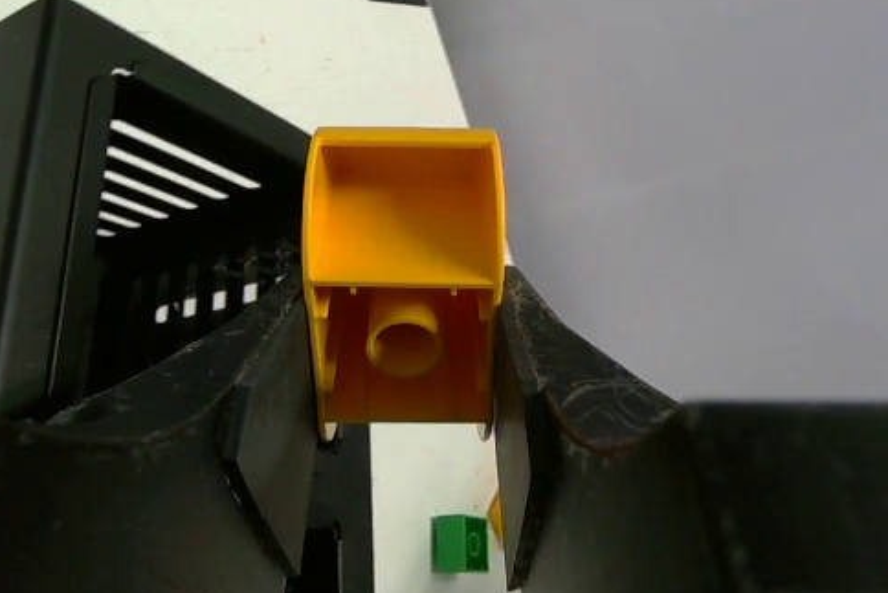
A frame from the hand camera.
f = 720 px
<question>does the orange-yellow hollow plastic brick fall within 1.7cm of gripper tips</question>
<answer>No.</answer>
